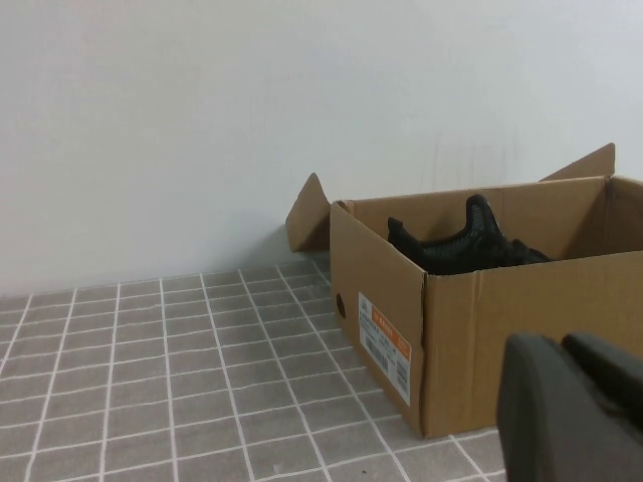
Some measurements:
[INFO] depth to the plain white wall near (251, 121): 73.5cm
[INFO] Distance (the surface at (45, 230), the plain white wall near (251, 121)): 27.2cm
[INFO] depth reading for the surface at (256, 421): 47.1cm
[INFO] proximity winner the surface at (401, 155) vs the surface at (78, 40): the surface at (78, 40)
[INFO] depth to the surface at (304, 312): 65.5cm
[INFO] range to the surface at (45, 230): 71.6cm
